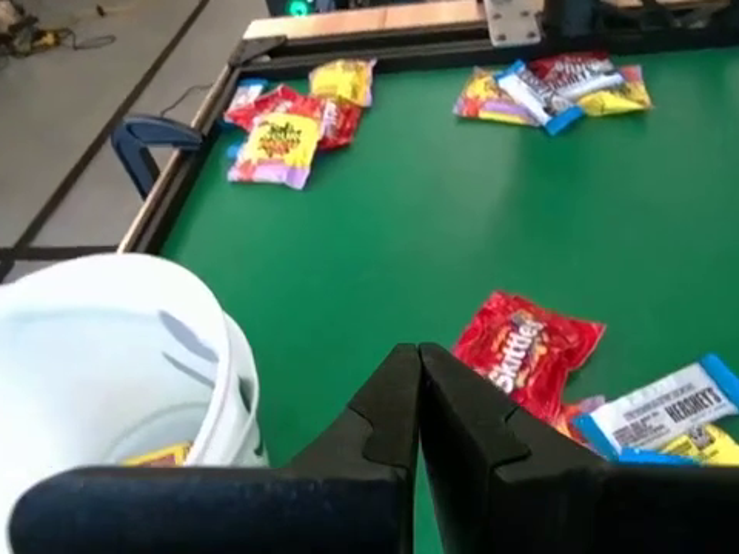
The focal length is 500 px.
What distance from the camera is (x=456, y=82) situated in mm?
516

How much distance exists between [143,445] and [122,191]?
6.520 ft

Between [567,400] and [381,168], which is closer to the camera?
[567,400]

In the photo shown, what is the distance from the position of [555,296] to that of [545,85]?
23.9cm

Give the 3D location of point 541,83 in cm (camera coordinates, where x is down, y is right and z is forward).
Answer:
(-18.0, 16.0, 46.1)

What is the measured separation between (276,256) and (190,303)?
0.163 meters

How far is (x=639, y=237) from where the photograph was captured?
13.53 inches

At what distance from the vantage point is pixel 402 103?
0.505 metres

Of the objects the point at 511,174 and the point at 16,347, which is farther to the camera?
the point at 511,174

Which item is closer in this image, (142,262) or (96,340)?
(142,262)

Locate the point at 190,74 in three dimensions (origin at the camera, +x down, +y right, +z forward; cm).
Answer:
(-107.4, -95.0, 265.2)

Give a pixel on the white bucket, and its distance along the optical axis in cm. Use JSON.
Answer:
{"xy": [80, 383], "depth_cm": 25.9}

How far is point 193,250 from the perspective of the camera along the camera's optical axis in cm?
40.2

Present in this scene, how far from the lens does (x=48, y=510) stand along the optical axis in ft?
0.116

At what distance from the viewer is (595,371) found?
28.3 centimetres

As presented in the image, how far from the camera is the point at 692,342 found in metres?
0.286

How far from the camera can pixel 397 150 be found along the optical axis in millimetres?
454

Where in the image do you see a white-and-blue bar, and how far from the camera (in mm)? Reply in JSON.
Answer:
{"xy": [665, 408], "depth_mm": 252}

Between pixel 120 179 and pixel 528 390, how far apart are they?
218.1 centimetres
